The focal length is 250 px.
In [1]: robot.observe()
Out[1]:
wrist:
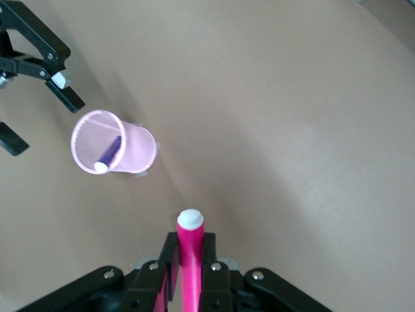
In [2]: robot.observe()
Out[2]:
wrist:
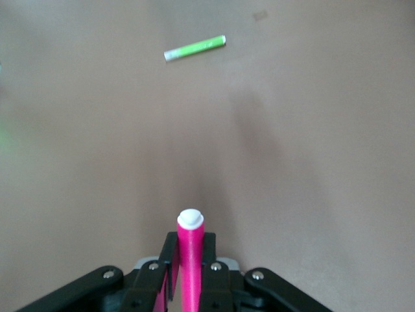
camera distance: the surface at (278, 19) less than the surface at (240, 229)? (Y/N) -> N
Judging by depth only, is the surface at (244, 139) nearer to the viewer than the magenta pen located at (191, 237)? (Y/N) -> N
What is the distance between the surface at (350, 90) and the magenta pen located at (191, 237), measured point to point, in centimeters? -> It's about 43.5 centimeters.
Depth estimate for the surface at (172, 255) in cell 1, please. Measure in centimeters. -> Close to 13.2 centimeters.
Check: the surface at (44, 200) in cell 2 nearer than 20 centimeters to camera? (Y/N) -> N
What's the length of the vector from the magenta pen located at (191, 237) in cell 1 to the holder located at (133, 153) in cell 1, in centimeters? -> It's about 26.6 centimeters.
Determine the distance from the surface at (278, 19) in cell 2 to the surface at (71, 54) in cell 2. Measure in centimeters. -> Somewhere around 48.7 centimeters.
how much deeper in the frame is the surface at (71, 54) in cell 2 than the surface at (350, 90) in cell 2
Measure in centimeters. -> It's 15.0 centimeters deeper.
